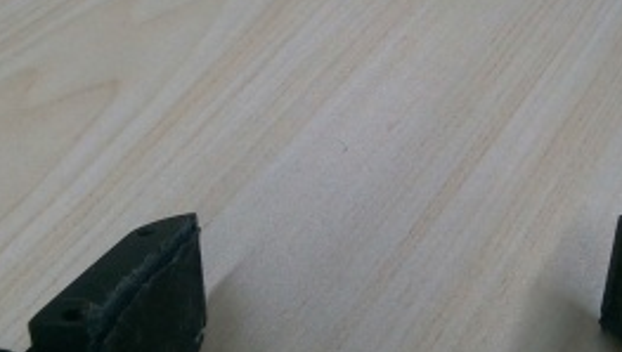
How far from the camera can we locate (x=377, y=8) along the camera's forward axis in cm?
15.0

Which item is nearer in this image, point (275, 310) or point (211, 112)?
point (275, 310)

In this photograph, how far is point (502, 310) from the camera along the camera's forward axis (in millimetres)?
102

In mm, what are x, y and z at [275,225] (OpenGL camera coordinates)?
(-8, -11, -117)

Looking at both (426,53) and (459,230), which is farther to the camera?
(426,53)

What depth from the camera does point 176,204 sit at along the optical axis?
121 mm

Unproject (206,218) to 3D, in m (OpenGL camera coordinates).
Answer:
(-0.023, -0.010, -0.119)

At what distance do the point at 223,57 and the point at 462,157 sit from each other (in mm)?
69

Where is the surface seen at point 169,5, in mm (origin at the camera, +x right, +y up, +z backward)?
(-40, 49, -156)

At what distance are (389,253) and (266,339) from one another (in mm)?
32

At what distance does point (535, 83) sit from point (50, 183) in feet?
0.404

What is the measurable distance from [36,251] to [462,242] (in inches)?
3.70

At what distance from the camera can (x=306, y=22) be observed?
14.9 cm

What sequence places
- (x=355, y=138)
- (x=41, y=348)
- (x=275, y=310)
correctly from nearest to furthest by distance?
(x=41, y=348) < (x=275, y=310) < (x=355, y=138)

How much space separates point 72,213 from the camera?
0.122 meters

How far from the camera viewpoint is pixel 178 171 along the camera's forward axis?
126 millimetres

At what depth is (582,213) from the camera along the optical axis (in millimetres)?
112

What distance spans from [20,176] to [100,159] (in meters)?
0.019

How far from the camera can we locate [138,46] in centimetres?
14.8

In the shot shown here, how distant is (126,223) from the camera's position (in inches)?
4.72

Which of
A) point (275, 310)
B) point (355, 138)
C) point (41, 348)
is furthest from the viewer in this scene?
point (355, 138)

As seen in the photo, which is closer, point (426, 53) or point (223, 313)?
point (223, 313)

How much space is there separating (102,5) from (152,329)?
116mm
